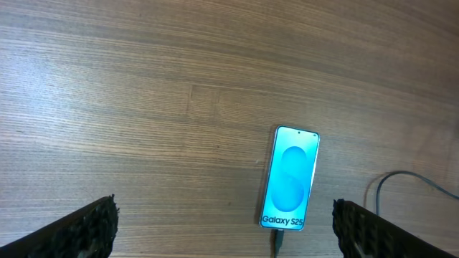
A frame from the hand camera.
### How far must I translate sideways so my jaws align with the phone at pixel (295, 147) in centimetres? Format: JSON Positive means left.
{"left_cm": -9.5}

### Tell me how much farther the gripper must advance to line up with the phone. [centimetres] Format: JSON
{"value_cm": 21.8}

